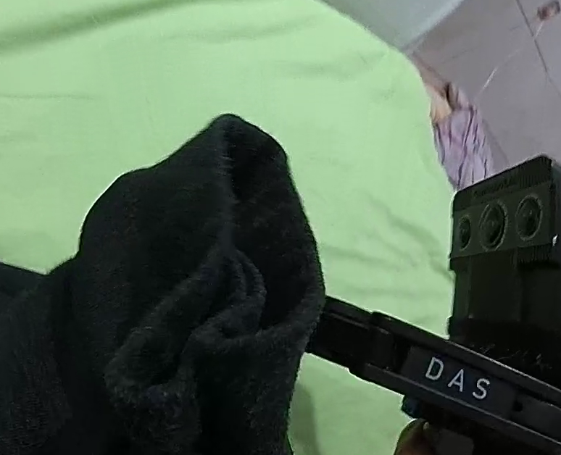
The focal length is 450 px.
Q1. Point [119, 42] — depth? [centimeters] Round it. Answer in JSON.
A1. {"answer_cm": 34}

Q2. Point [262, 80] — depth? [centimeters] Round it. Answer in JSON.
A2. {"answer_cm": 45}

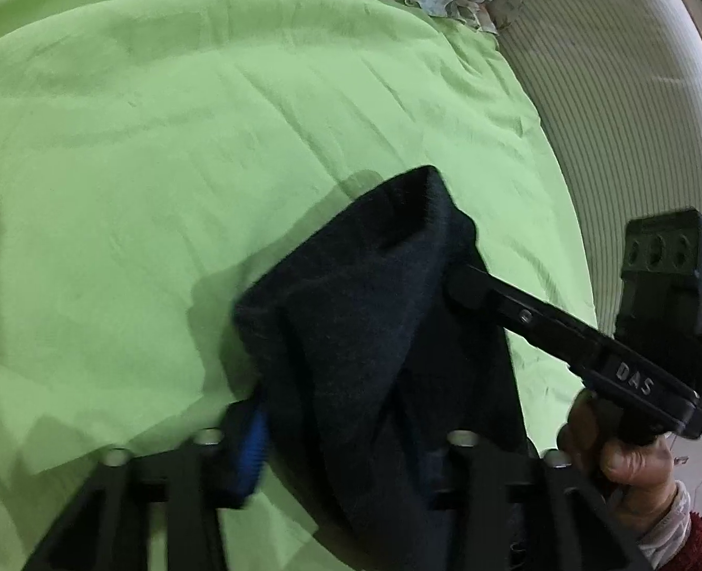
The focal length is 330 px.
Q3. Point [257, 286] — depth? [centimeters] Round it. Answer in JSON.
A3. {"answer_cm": 10}

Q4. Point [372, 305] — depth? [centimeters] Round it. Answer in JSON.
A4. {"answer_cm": 11}

